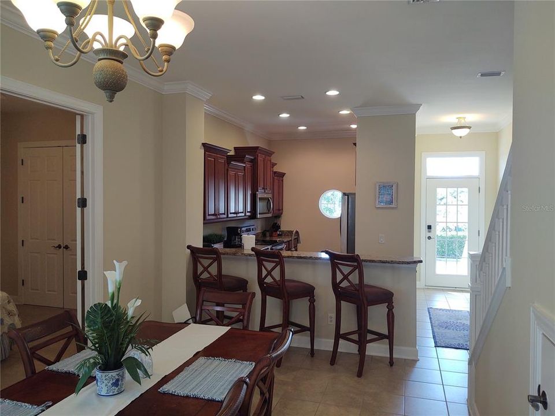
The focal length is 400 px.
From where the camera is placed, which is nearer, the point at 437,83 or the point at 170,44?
the point at 170,44

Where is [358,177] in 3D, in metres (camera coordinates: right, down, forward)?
(1.11, -0.43, 5.46)

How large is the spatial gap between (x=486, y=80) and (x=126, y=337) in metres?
4.19

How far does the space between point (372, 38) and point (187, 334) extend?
2.54 meters

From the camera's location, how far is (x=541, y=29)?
1.52 m

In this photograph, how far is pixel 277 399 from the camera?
3.14 meters

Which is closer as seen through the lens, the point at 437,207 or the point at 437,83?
the point at 437,83

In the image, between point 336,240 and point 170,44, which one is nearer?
point 170,44

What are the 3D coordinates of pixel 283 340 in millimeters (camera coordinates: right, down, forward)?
(28, 609, 1819)

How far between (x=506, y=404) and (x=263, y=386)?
1.29m

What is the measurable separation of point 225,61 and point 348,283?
2.44 meters

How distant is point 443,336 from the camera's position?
471 centimetres

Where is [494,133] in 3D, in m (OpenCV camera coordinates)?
(3.96, -1.36, 7.24)

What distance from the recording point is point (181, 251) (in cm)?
436

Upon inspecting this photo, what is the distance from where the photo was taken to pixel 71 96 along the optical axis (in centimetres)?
320

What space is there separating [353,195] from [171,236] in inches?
113

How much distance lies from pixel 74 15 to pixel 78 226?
90.8 inches

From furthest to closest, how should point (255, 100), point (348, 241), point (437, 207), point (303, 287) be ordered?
point (437, 207)
point (348, 241)
point (255, 100)
point (303, 287)

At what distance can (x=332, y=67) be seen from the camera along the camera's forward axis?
378 cm

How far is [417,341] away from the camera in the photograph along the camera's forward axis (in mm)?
4379

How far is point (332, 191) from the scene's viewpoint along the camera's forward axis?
7695mm

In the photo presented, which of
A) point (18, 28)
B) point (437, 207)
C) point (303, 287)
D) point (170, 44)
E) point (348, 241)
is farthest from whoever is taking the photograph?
point (437, 207)

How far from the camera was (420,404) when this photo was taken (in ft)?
10.1
